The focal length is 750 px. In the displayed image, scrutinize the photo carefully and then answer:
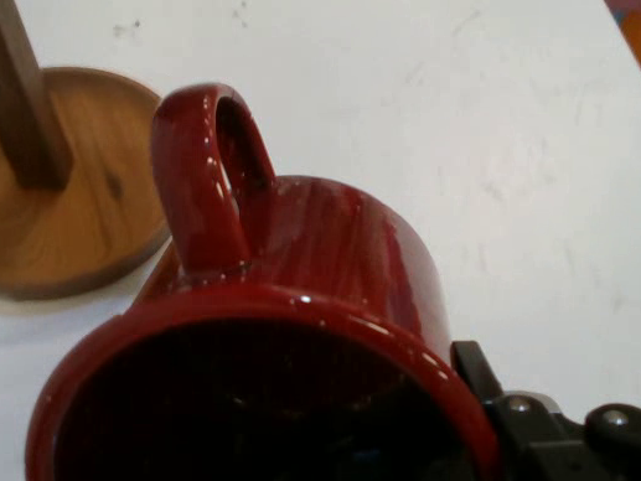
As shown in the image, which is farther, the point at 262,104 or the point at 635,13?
the point at 635,13

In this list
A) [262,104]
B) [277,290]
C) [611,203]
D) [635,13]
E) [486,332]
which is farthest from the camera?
[635,13]

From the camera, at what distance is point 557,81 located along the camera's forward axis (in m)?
0.45

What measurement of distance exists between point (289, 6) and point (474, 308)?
0.25 meters

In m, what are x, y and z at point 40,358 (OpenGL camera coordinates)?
(-0.125, -0.053, -0.335)

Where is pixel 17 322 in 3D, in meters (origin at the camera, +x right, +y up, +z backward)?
(-0.139, -0.038, -0.346)

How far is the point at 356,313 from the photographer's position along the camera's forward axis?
0.397 feet

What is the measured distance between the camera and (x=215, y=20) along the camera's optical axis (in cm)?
48.4

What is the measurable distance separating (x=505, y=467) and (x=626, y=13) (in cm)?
112.0

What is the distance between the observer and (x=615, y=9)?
1.09 meters

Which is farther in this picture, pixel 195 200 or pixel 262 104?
pixel 262 104

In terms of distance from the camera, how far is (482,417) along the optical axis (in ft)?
0.42

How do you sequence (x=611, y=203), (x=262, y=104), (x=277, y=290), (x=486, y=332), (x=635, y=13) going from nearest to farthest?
(x=277, y=290)
(x=486, y=332)
(x=611, y=203)
(x=262, y=104)
(x=635, y=13)

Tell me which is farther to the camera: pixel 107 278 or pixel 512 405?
pixel 107 278

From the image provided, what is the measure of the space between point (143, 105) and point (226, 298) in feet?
1.05

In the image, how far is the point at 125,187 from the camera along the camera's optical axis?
0.38 metres

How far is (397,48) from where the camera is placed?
0.47 metres

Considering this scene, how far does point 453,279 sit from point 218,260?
24.6 centimetres

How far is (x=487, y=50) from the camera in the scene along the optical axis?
18.31 inches

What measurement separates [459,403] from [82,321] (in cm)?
25.9

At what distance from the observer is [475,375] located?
0.502ft

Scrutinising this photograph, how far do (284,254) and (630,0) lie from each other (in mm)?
1105

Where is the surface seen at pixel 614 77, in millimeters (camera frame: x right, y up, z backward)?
(172, 96, -448)
